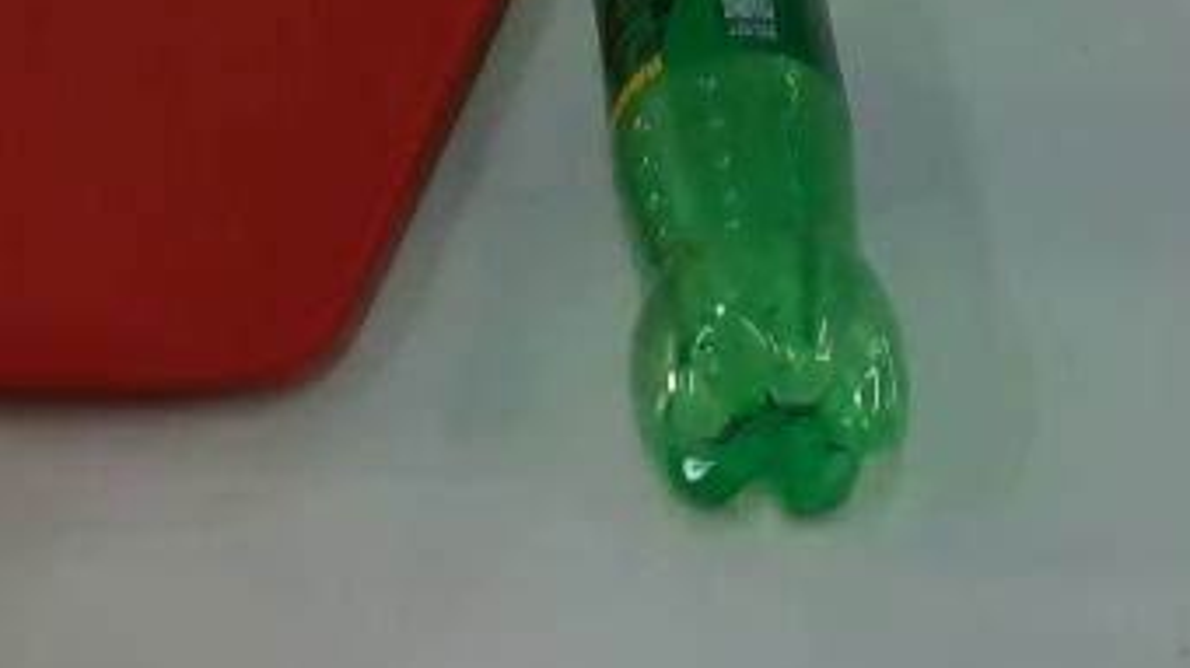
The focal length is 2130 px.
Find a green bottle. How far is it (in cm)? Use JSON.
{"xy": [771, 368], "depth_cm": 45.8}
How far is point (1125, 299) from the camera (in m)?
0.531
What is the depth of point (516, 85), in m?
0.584
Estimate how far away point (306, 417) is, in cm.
50.9
